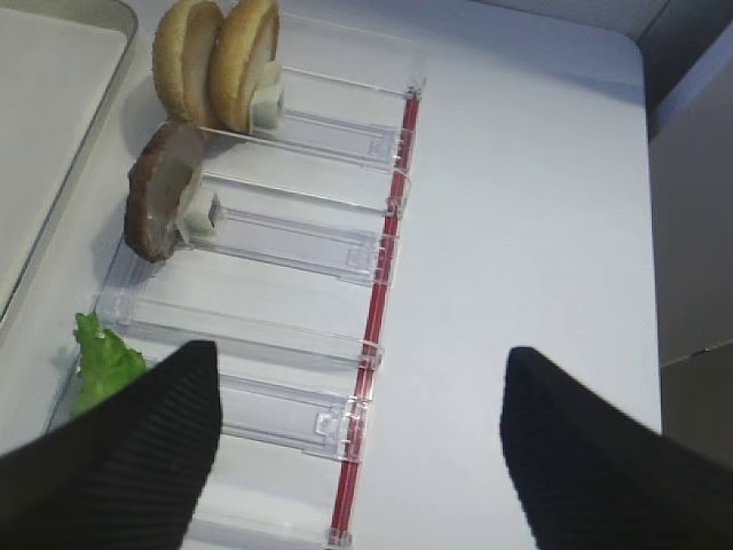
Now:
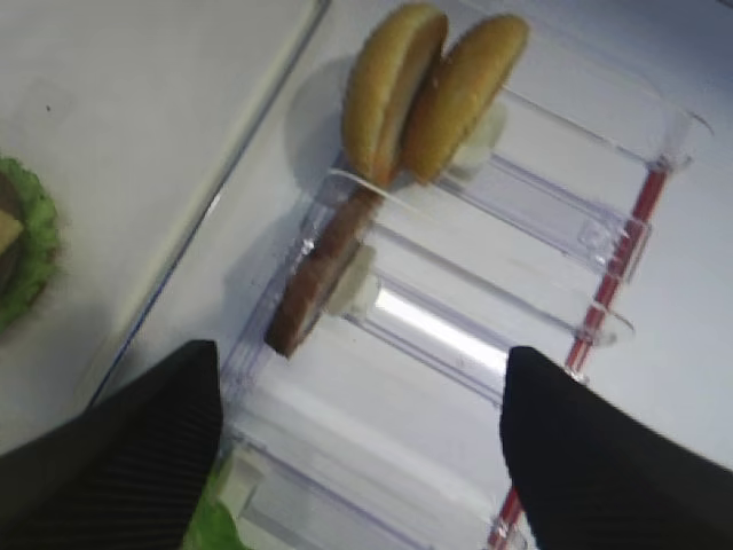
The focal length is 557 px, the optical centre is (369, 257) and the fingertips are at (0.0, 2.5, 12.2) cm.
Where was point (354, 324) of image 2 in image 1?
[211, 251]
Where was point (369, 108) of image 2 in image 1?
[169, 60]
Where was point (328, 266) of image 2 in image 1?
[158, 156]
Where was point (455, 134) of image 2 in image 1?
[238, 67]
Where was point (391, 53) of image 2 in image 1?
[177, 20]
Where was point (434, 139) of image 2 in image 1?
[225, 75]
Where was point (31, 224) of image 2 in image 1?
out of view
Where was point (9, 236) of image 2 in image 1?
out of view
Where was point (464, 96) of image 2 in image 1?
[237, 40]
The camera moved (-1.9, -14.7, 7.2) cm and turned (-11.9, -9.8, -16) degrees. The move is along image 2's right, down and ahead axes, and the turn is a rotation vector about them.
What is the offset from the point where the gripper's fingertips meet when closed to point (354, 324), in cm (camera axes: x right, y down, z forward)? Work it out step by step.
Same point in image 1: (211, 251)
Lens distortion: small
Corrected for the turn = (211, 251) rotated by (11.9, 9.8, 16) degrees = (330, 106)
Shift in y = 106 - 324 = -218 px
Pixels from centre = 106 - 257 = -151 px
Depth = (focal length * move down - pixels from centre * move ahead) / shift = (557 * (-14.7) - (-151) * 7.2) / (-218) = (-8187.9 - (-1087.2)) / (-218) = -7100.7 / (-218) = 32.6 cm
Right of the camera = (x - centre x) * depth / focal length = (354 - 369) * 32.6 / 557 = -0.9 cm
Down from the camera = (y - centre y) * depth / focal length = (324 - 257) * 32.6 / 557 = 3.9 cm
Offset = (right, down, depth) - fingertips = (-0.9, 3.9, 32.6) - (0.0, 2.5, 12.2) = (-0.9, 1.4, 20.4) cm
If I closed now, would that point be between the fingertips? no
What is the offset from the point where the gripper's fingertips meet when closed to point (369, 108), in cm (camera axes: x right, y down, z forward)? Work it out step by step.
Same point in image 1: (169, 60)
Lens distortion: small
Corrected for the turn = (169, 60) rotated by (11.9, 9.8, 16) degrees = (336, -110)
Shift in y = -110 - 108 = -218 px
Pixels from centre = -110 - 257 = -367 px
Depth = (focal length * move down - pixels from centre * move ahead) / shift = (557 * (-14.7) - (-367) * 7.2) / (-218) = (-8187.9 - (-2642.4)) / (-218) = -5545.5 / (-218) = 25.4 cm
Right of the camera = (x - centre x) * depth / focal length = (369 - 369) * 25.4 / 557 = 0.0 cm
Down from the camera = (y - centre y) * depth / focal length = (108 - 257) * 25.4 / 557 = -6.8 cm
Offset = (right, down, depth) - fingertips = (0.0, -6.8, 25.4) - (0.0, 2.5, 12.2) = (0.0, -9.3, 13.2) cm
If I closed now, would that point be between the fingertips? no
